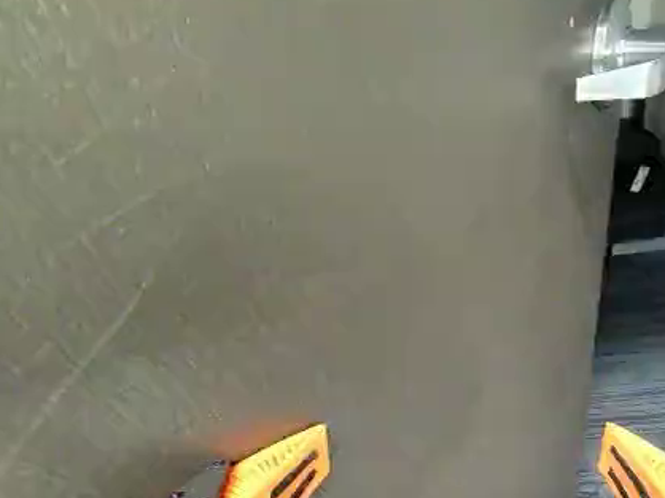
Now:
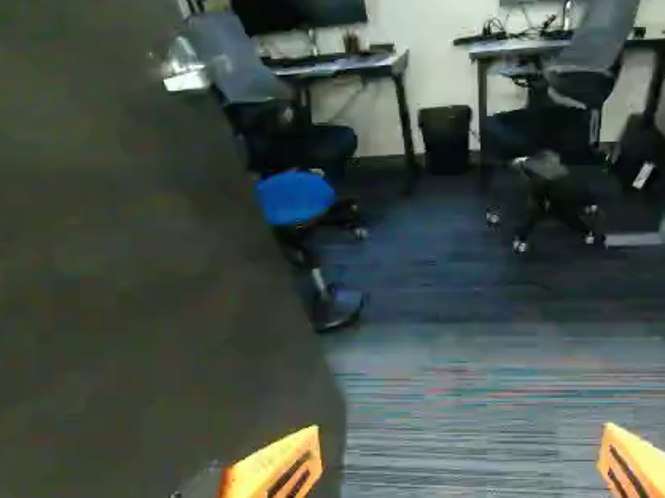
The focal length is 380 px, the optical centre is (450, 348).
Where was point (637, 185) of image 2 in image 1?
[634, 189]
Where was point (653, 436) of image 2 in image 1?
out of view
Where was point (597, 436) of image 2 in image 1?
hidden
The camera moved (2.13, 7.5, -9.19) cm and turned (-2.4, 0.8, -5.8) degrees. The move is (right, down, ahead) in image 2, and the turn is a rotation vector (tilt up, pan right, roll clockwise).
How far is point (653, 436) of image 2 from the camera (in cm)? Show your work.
Same point in image 1: out of view, so can't triangulate
Estimated depth ≈ 116.8 cm
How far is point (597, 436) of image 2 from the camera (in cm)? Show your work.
Same point in image 1: hidden, so can't triangulate
Estimated depth ≈ 118.5 cm
